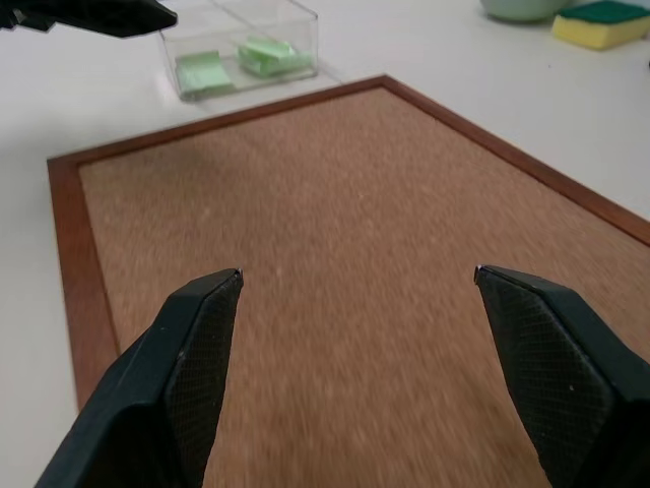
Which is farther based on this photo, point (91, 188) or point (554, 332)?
point (91, 188)

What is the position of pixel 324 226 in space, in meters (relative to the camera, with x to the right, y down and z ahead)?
(0.003, -0.010, 0.218)

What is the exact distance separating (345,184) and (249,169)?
64 mm

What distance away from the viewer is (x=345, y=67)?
1.378 feet

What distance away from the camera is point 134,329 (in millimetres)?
170

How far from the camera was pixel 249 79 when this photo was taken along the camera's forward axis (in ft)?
1.250

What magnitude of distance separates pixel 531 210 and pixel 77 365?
238 millimetres

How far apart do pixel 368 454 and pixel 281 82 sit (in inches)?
13.65

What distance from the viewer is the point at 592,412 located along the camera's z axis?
0.199 feet

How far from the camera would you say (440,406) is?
0.145 meters

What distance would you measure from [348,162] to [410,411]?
0.550ft

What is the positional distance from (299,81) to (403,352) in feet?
1.024

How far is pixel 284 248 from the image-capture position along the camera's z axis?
0.675 feet

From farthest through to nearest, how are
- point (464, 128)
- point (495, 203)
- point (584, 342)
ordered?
point (464, 128) → point (495, 203) → point (584, 342)

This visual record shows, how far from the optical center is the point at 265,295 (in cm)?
18.4

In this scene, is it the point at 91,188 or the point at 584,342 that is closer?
the point at 584,342

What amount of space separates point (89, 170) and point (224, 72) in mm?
164

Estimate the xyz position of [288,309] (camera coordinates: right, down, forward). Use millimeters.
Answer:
(-13, 29, 178)

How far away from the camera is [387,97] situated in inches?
13.48

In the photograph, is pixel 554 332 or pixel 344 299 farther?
pixel 344 299

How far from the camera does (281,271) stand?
194 millimetres

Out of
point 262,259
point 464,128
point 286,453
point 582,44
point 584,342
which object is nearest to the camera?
point 584,342

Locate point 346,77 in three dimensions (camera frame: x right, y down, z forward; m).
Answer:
(0.028, -0.168, 0.400)
